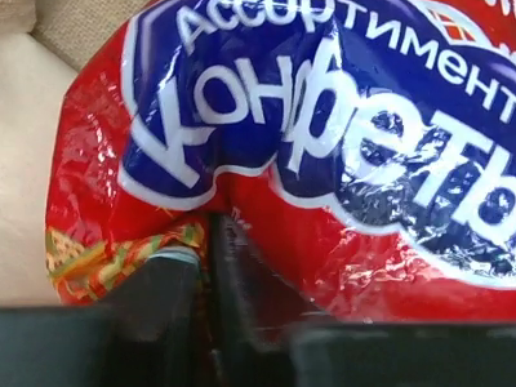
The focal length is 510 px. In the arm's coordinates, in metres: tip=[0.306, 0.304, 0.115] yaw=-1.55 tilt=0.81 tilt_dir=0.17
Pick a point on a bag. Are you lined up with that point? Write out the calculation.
Bag: at (372, 85)
Spot straight below the gripper: (206, 225)
Offset right in the image ≈ 0.040 m
Offset up in the image ≈ 0.037 m
Image right, in the arm's axes = (cos(yaw), sin(yaw)) = (cos(-1.55), sin(-1.55)) = (0.021, -1.000)
Image up, in the arm's axes = (-sin(yaw), cos(yaw)) = (1.000, 0.021)
Move = offset right · image right + offset up · image up = 0.040 · (0.021, -1.000) + 0.037 · (1.000, 0.021) = (0.038, -0.039) m
Target = tip + move = (0.306, 0.304) + (0.038, -0.039) = (0.344, 0.265) m
Distance to move = √(0.038² + (-0.039)²) = 0.054 m
Lined up (within 0.02 m)? 0.054 ≥ 0.02, so no
